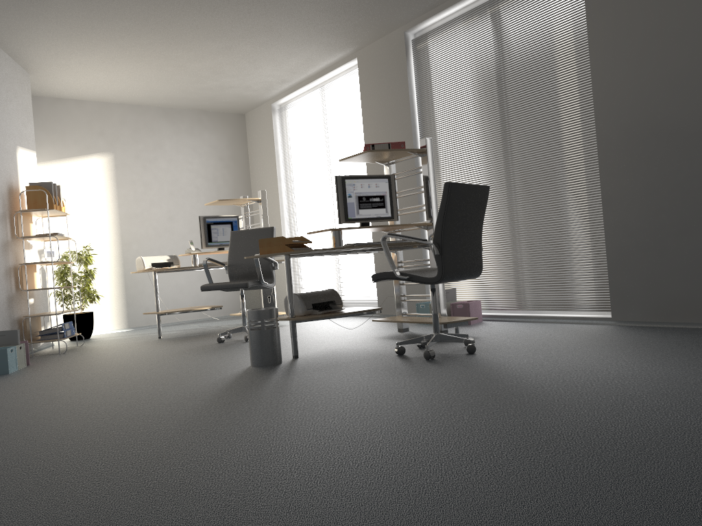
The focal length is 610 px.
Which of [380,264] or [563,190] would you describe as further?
[380,264]

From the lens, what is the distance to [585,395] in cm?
247

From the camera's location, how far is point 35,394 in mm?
3607

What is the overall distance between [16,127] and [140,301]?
273 cm

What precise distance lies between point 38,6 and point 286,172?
3907 mm

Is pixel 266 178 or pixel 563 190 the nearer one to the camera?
pixel 563 190

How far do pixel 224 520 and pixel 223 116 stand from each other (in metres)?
8.02

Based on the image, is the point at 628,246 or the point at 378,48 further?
the point at 378,48

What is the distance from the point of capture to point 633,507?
1.39 m

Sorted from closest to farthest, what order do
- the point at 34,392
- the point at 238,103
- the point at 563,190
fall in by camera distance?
the point at 34,392 → the point at 563,190 → the point at 238,103

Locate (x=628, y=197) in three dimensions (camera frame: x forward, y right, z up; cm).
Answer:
(439, 200, 47)

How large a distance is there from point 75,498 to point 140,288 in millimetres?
6606

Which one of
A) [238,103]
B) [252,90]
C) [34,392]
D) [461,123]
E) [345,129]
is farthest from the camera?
[238,103]

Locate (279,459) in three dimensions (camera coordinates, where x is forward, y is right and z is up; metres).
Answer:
(1.96, -0.23, -0.64)

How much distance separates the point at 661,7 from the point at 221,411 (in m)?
3.86

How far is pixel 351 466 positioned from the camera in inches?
72.6

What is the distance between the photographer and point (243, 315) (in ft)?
18.7

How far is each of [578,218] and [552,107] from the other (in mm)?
929

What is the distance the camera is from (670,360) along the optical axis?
3.03 meters

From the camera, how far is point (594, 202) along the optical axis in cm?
468

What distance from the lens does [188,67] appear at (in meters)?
6.87

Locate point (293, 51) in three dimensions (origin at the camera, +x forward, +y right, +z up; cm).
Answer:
(663, -63, 231)

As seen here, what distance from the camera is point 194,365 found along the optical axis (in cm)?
425
